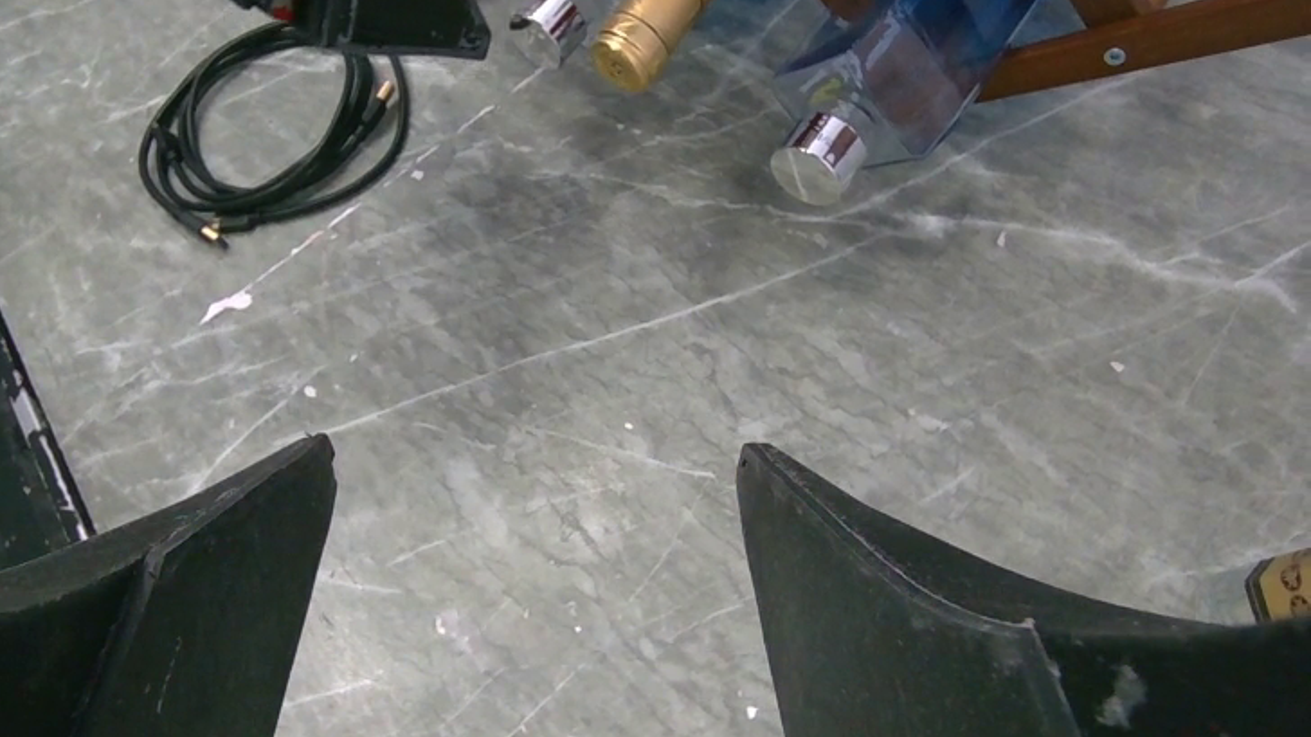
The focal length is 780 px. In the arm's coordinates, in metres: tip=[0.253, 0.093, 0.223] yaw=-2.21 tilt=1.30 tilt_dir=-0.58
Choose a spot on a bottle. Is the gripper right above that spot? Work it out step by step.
Bottle: pixel (883, 78)
Spot straight below the gripper: (643, 603)
Gap right in the image ≈ 0.113 m
Gap up in the image ≈ 0.191 m
Image right, in the arm's axes = (cos(yaw), sin(yaw)) = (cos(-2.21), sin(-2.21)) = (-0.597, -0.803)
Image up, in the arm's axes = (-sin(yaw), cos(yaw)) = (0.803, -0.597)
Move = gap right × image right + gap up × image up = 0.113 × (-0.597, -0.803) + 0.191 × (0.803, -0.597) = (0.086, -0.205) m
Goal = tip + move = (0.253, 0.093) + (0.086, -0.205) = (0.339, -0.112) m
Length of the move = √(0.086² + (-0.205)²) = 0.222 m
Lined up (within 0.02 m)? 0.222 ≥ 0.02, so no
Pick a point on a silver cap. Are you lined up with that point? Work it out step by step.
Silver cap: pixel (820, 157)
Spot straight below the gripper: (643, 603)
Gap right in the image ≈ 0.086 m
Gap up in the image ≈ 0.161 m
Image right, in the arm's axes = (cos(yaw), sin(yaw)) = (cos(-2.21), sin(-2.21)) = (-0.597, -0.803)
Image up, in the arm's axes = (-sin(yaw), cos(yaw)) = (0.803, -0.597)
Move = gap right × image right + gap up × image up = 0.086 × (-0.597, -0.803) + 0.161 × (0.803, -0.597) = (0.078, -0.165) m
Goal = tip + move = (0.253, 0.093) + (0.078, -0.165) = (0.331, -0.072) m
Length of the move = √(0.078² + (-0.165)²) = 0.183 m
Lined up (within 0.02 m)? 0.183 ≥ 0.02, so no
